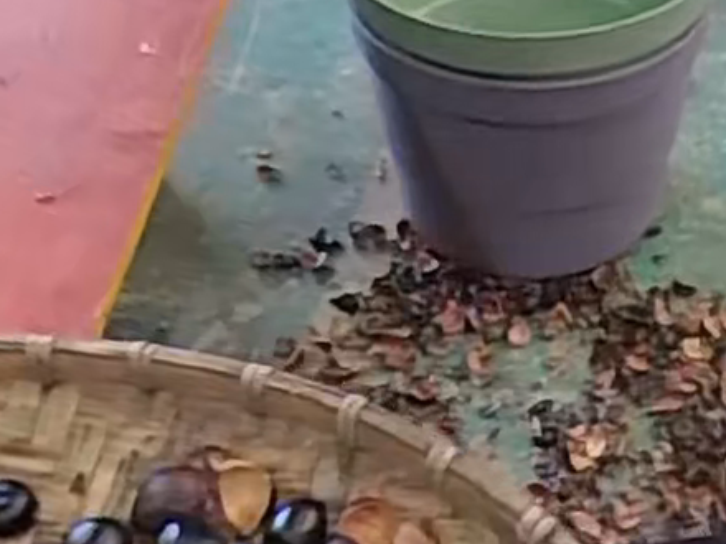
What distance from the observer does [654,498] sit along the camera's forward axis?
2.813 feet

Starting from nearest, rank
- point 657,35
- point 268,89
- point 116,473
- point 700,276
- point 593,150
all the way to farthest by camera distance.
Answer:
1. point 116,473
2. point 657,35
3. point 593,150
4. point 700,276
5. point 268,89

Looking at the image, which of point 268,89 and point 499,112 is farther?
point 268,89

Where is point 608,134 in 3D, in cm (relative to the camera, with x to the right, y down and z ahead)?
(18.5, -10.4, 85.2)

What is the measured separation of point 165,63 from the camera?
629mm

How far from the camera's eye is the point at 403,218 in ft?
3.52

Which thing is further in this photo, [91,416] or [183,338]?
[183,338]

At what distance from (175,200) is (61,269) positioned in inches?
19.64

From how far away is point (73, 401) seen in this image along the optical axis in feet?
1.48

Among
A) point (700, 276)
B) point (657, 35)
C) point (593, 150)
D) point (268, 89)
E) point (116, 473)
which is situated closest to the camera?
point (116, 473)

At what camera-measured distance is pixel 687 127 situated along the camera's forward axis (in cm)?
108.1

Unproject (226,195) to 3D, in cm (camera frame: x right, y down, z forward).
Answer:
(-12.4, -7.2, 108.8)

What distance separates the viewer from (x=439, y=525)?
0.41 metres

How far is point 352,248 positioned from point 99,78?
1.461 ft

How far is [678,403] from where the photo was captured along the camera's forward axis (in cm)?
90.3

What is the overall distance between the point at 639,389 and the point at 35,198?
0.52 meters

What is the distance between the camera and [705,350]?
0.93m

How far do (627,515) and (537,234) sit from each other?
23.1cm

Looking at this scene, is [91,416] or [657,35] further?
[657,35]

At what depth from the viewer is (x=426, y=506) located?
41.7 centimetres

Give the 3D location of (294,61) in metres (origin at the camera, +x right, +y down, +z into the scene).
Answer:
(-0.073, -0.228, 1.256)

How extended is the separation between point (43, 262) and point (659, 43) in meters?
0.45

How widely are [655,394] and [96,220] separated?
0.51m
